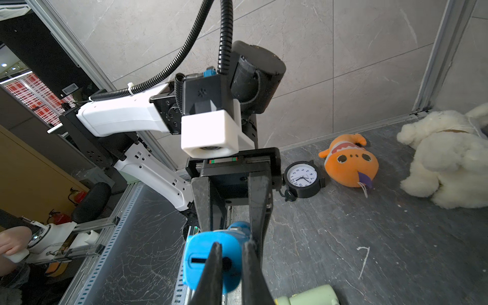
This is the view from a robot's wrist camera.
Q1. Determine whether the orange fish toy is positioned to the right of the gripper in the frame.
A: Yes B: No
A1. A

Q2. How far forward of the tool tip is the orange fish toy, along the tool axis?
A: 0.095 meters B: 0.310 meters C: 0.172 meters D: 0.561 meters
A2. B

